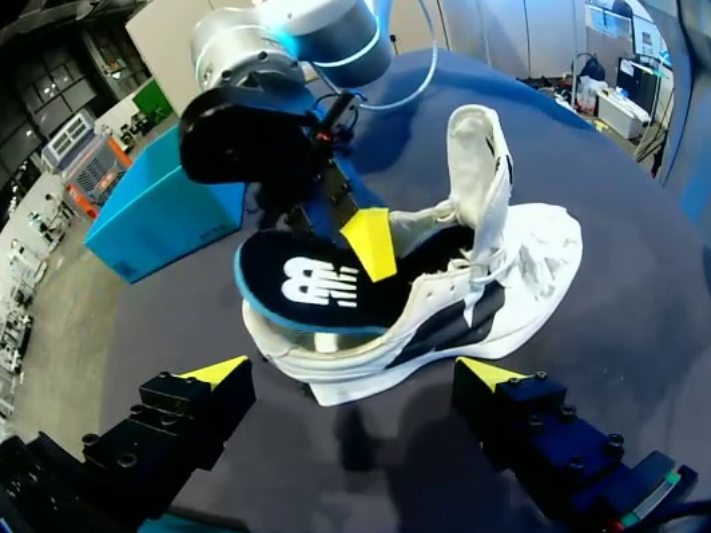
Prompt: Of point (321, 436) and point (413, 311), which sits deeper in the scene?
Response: Of the pair point (321, 436) and point (413, 311), the one farther out is point (321, 436).

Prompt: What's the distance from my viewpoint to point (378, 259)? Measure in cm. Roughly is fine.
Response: The camera depth at point (378, 259) is 16cm.

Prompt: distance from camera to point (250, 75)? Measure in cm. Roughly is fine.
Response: The range from the camera to point (250, 75) is 17cm.

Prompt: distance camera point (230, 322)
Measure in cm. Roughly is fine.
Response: The z-distance from the camera to point (230, 322) is 31cm.

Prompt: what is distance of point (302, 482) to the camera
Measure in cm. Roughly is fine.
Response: The camera sees point (302, 482) at a depth of 19cm.

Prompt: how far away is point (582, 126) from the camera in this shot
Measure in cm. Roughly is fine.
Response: From where the picture was taken, point (582, 126) is about 33cm away.

